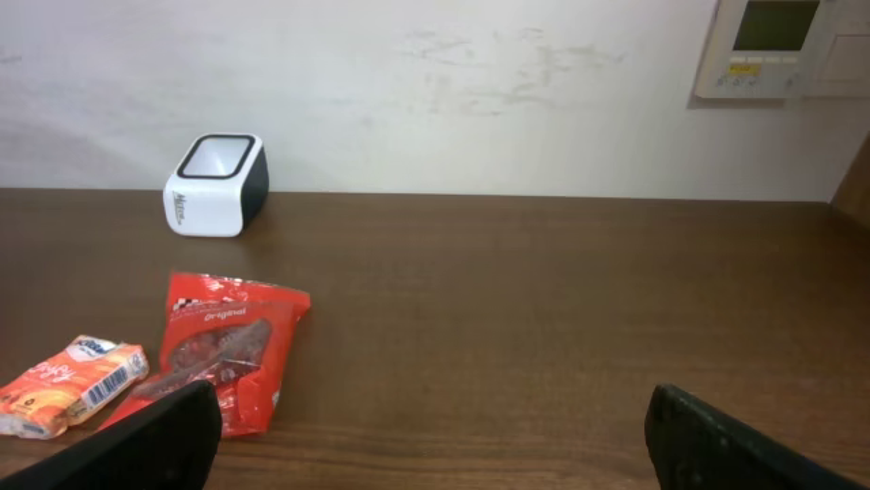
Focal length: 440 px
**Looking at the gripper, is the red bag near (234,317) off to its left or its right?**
Left.

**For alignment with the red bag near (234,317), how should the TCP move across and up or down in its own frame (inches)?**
5.9 in to the left; 4.6 in down.

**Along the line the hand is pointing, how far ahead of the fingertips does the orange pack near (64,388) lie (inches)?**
5.5 in.

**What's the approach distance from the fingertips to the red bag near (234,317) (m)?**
0.204 m.

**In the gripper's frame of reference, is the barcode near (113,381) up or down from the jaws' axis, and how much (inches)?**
5.3 in down.

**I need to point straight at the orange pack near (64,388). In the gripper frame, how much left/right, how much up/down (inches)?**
9.1 in to the left; 5.0 in down.

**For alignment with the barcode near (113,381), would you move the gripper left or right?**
Left.

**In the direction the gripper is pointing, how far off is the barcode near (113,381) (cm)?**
15.4 cm.

